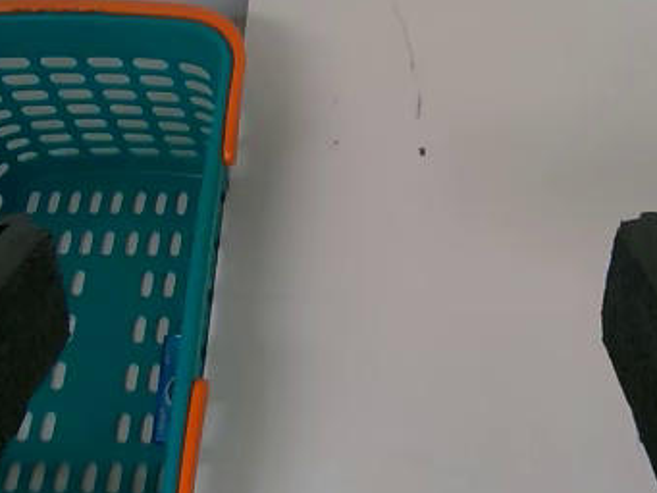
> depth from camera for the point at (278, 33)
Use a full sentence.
From where the picture was taken, the point at (278, 33) is about 54.1 cm away.
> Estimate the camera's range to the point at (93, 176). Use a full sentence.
The point at (93, 176) is at a depth of 65.6 cm.
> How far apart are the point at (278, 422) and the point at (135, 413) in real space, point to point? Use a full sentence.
A string stretched from the point at (278, 422) to the point at (135, 413) would measure 18.3 cm.
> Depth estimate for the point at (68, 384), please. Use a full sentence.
The distance from the camera to the point at (68, 384) is 59.5 cm.
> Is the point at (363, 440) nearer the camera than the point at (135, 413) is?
Yes.
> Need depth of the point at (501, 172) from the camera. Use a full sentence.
The depth at the point at (501, 172) is 48.8 cm.
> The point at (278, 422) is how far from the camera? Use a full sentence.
The camera sees the point at (278, 422) at a depth of 44.1 cm.
